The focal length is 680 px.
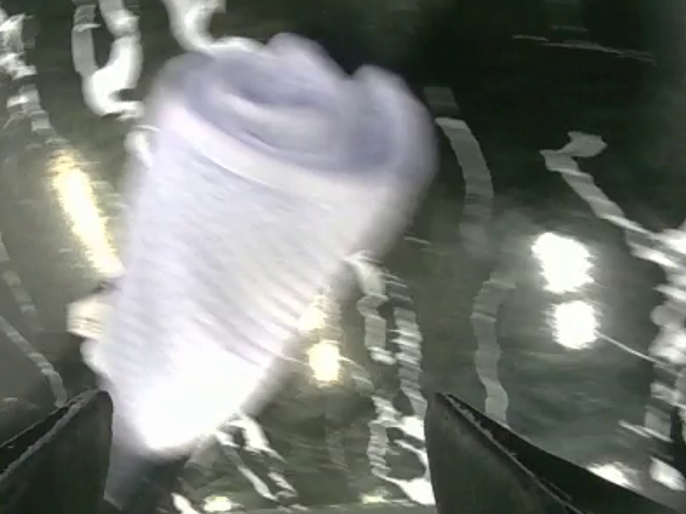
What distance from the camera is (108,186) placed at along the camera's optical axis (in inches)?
9.33

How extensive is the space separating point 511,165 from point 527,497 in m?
0.131

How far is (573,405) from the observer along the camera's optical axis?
0.760 ft

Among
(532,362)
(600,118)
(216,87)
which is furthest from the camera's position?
(532,362)

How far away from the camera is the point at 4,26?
223mm

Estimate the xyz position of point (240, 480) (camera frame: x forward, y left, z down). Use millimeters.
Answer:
(275, 43, 93)

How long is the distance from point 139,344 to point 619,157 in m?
0.145

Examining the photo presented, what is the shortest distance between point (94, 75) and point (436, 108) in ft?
0.365

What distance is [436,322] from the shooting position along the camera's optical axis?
23.1 centimetres

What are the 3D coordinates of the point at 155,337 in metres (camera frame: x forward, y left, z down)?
(0.185, 0.052, 0.023)

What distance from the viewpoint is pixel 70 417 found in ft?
0.394

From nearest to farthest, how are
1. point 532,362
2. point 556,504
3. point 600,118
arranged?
1. point 556,504
2. point 600,118
3. point 532,362

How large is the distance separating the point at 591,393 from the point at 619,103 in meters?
0.092

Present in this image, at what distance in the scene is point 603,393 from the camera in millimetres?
228

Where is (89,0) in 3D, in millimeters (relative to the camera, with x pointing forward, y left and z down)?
(215, 80, -81)

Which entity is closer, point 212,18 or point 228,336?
point 228,336

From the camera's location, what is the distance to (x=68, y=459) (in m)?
0.114

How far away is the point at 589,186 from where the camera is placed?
20.6 cm

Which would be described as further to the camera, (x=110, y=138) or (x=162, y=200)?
(x=110, y=138)

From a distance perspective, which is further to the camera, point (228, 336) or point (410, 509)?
point (410, 509)

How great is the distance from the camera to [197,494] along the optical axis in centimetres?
28.3

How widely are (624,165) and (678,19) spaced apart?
38 millimetres

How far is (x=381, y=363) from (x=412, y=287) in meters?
0.032
